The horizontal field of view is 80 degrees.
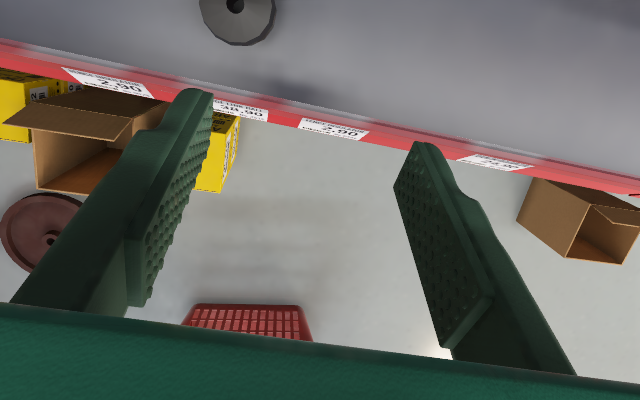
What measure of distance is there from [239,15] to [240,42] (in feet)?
0.046

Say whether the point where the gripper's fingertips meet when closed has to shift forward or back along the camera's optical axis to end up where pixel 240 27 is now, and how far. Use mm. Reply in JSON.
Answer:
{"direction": "forward", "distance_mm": 73}

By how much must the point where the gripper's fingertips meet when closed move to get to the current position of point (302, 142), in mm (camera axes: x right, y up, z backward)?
(-43, 129, -876)

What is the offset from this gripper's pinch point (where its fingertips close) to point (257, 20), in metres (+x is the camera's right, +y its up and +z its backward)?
(-0.032, 0.077, -0.073)

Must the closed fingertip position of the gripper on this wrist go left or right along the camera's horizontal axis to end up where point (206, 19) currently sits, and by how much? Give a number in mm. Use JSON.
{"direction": "left", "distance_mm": 60}

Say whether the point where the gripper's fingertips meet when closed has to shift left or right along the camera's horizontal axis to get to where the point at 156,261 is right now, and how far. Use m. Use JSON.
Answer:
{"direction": "left", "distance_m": 0.033}

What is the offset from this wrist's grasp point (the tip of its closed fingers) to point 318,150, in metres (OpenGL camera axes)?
(-0.001, 0.109, -0.888)

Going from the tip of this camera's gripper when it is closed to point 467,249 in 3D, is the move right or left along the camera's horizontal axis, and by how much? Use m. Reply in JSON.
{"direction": "right", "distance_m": 0.040}

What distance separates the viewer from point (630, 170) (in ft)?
1.050

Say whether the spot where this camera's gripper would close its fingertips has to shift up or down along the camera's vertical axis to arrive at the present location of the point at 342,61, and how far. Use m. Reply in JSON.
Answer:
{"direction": "up", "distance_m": 0.073}

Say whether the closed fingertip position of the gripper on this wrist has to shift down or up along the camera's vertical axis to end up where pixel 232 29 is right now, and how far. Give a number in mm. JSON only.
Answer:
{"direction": "up", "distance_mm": 73}

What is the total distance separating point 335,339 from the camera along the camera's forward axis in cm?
128.1

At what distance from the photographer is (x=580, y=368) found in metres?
1.433

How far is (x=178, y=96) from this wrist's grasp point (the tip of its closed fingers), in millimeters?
49

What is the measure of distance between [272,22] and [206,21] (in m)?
0.038

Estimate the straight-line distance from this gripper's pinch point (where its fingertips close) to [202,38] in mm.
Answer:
157

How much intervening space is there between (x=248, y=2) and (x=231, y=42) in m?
0.024

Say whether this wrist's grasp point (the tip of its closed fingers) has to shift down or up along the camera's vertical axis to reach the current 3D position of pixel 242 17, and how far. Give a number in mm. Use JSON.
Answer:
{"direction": "up", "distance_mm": 78}

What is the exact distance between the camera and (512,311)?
8.1 centimetres

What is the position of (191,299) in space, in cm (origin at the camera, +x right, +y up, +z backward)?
(-39.2, -30.3, -117.4)
